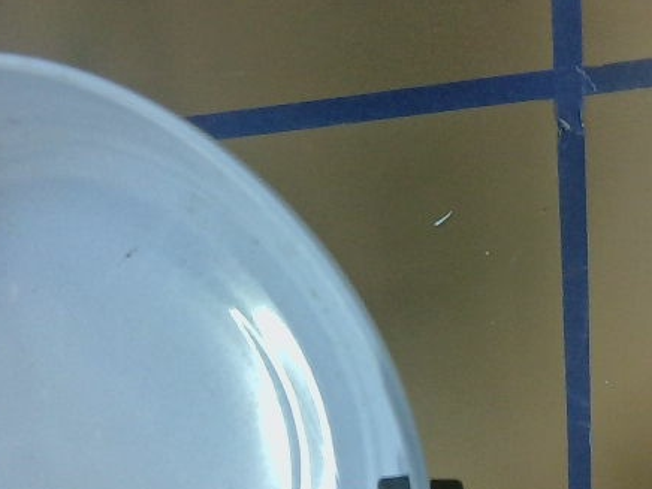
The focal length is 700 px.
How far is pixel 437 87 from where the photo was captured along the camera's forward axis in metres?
0.247

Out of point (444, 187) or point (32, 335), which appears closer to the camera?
point (32, 335)

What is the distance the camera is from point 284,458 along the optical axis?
170mm

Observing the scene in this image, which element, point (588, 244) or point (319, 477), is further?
point (588, 244)

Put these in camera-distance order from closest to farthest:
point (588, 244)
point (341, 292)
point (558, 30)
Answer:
1. point (341, 292)
2. point (558, 30)
3. point (588, 244)

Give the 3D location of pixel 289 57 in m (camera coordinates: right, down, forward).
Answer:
(-0.013, -0.066, 0.252)

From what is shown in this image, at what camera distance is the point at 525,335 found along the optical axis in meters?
0.273

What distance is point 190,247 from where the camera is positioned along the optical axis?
0.164 m

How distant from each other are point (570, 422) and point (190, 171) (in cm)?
20.3

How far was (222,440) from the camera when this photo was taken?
6.77 inches

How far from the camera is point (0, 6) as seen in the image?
0.261 meters

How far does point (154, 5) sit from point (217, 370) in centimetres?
14.6

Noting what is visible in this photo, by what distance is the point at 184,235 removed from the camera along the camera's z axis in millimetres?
163

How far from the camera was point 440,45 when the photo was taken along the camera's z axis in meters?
0.243

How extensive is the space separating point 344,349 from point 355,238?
11.6 centimetres

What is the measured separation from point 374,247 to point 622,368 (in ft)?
0.365

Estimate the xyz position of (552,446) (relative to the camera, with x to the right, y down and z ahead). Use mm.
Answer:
(96, 86, 287)

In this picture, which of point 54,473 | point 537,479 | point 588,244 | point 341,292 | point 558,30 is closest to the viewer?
point 341,292

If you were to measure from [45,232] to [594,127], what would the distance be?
18.2 centimetres

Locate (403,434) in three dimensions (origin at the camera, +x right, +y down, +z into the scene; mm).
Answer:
(16, 40, 144)

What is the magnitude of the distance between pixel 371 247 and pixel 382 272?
0.037 ft

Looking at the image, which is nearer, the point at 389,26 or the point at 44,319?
the point at 44,319

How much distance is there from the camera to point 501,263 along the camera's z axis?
10.42 inches
